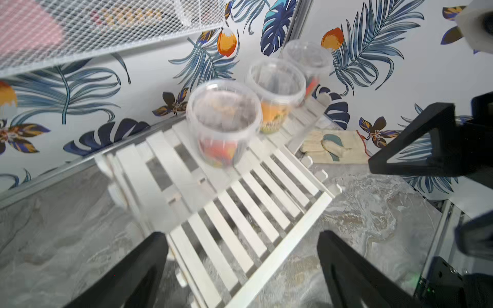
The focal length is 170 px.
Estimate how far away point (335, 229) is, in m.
0.453
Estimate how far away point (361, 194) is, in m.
0.521
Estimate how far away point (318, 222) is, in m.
0.457
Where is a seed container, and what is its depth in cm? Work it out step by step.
Pixel: (224, 122)
Endpoints: (187, 105), (253, 138)
Apparent span = sqrt((253 - 187)**2 + (138 - 105)**2) = 74 px
Physical span ~ 6.1 cm
Depth = focal length * physical span / apparent span = 170 * 6.1 / 74 = 14.0 cm
